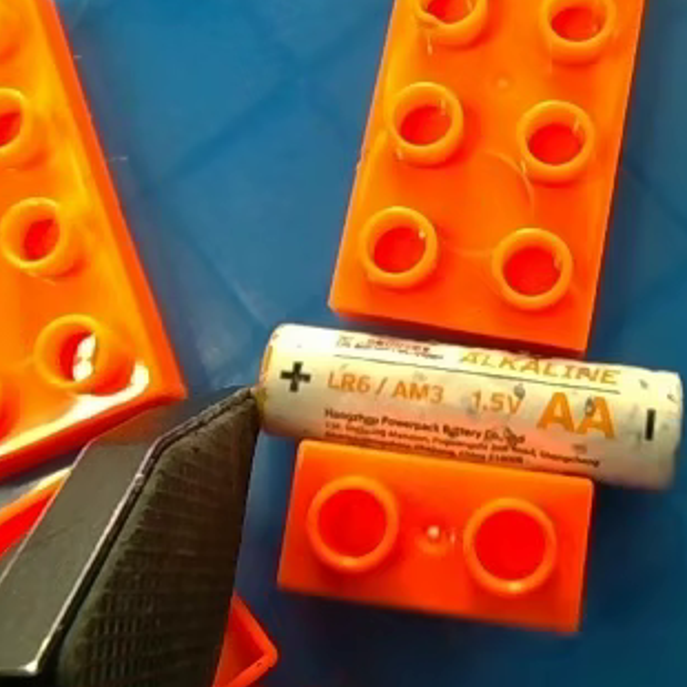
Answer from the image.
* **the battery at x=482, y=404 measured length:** 4.8 cm
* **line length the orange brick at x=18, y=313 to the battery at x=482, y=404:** 5.8 cm
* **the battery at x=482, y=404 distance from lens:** 9.9 cm
